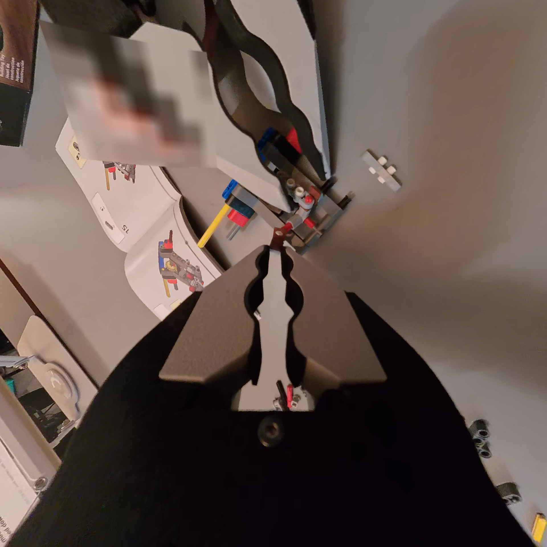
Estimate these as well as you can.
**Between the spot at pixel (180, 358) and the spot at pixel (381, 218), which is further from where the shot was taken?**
spot at pixel (381, 218)

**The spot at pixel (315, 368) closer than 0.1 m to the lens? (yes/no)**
yes

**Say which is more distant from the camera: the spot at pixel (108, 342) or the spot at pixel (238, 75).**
spot at pixel (108, 342)

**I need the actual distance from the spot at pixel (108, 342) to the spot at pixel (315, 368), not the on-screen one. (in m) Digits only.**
0.355

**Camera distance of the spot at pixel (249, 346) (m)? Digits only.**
0.073

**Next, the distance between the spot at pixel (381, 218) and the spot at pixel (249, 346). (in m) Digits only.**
0.127

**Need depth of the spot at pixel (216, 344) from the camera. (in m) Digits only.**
0.074

